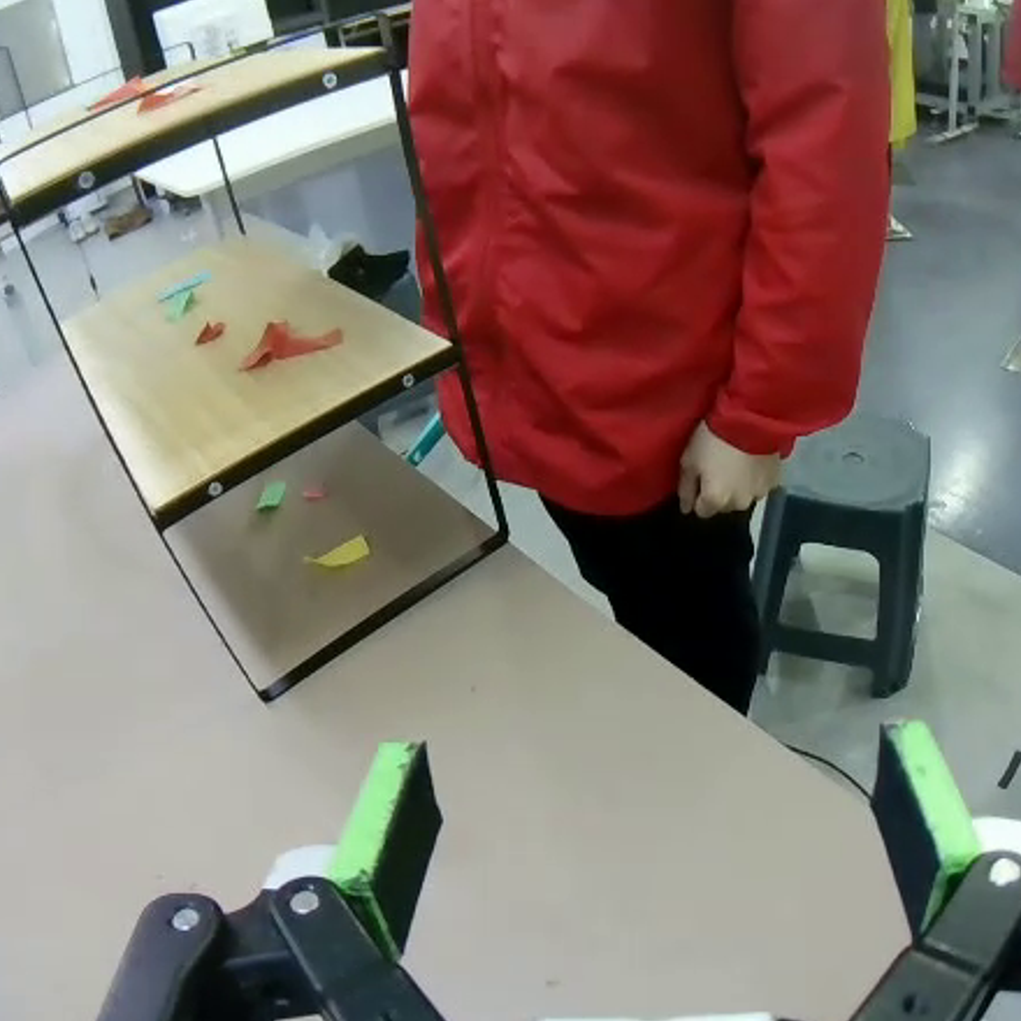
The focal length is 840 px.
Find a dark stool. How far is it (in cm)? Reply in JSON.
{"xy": [855, 493], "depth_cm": 129.3}
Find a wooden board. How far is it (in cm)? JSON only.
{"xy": [189, 416], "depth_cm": 46.6}
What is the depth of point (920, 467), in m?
1.324
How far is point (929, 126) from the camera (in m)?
4.214
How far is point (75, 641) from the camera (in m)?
0.557
